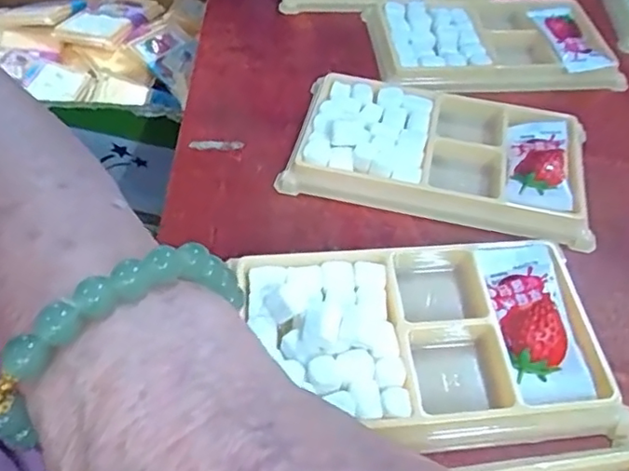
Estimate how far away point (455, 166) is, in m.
0.266
